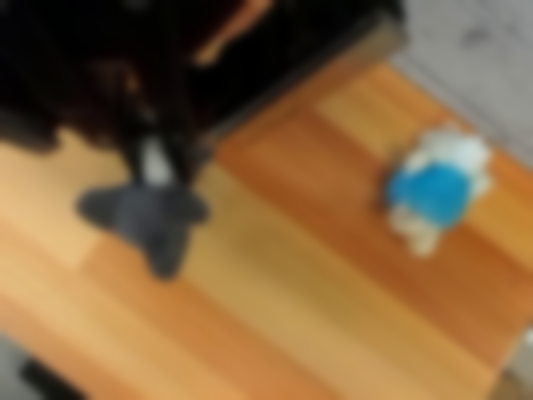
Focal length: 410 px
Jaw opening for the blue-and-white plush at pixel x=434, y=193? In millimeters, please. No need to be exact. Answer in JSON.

{"estimate_mm": 40}

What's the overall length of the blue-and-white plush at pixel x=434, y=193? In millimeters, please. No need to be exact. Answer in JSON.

{"estimate_mm": 67}

